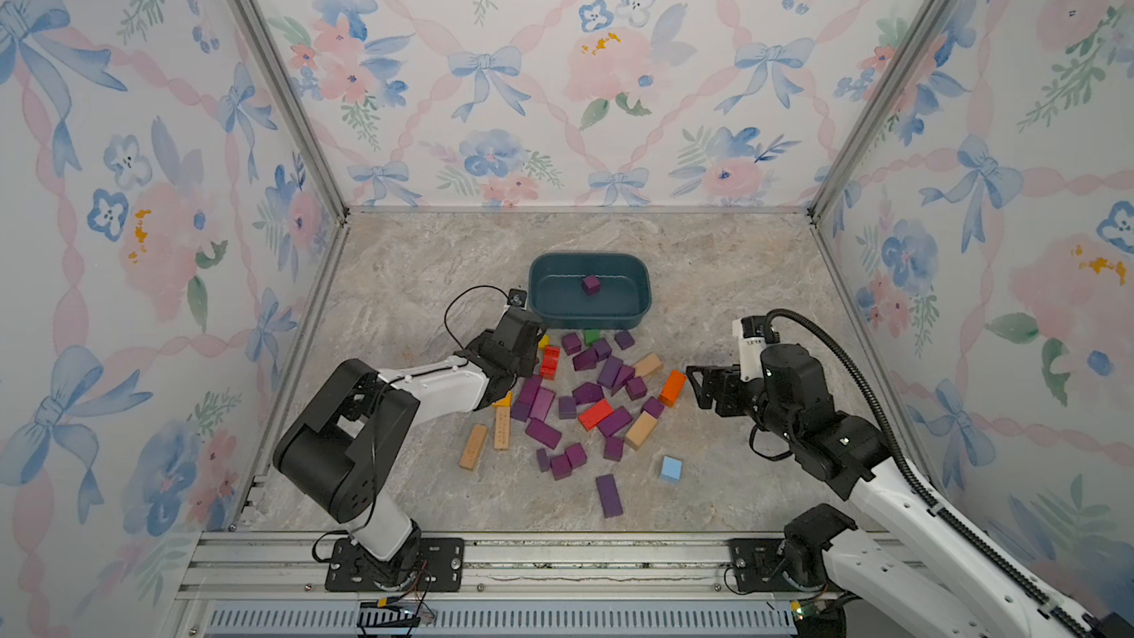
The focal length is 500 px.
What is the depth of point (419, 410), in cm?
49.5
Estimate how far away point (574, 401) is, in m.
0.900
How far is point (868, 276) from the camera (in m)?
1.084
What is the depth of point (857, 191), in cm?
112.0
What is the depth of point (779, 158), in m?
1.154
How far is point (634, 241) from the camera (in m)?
1.175
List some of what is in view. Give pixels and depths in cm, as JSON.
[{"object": "purple cube front cluster", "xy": [576, 454], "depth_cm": 84.3}, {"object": "natural wood brick", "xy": [642, 428], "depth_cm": 87.4}, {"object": "red rectangular brick", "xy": [590, 418], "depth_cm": 89.9}, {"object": "natural wood brick", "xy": [651, 364], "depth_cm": 96.3}, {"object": "purple cube", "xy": [561, 467], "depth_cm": 83.9}, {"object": "purple brick beside red", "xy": [611, 425], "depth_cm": 89.5}]
